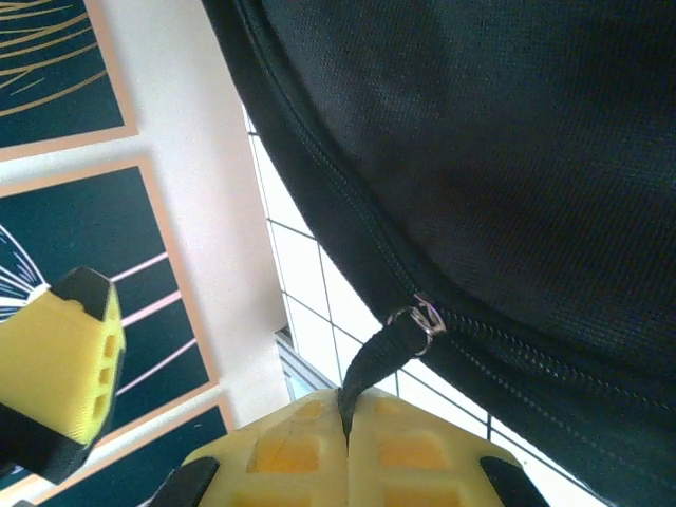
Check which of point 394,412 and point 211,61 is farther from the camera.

Point 211,61.

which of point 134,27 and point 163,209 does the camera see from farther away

Point 163,209.

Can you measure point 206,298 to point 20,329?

15.2 inches.

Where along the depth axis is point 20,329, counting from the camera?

6.0 inches.

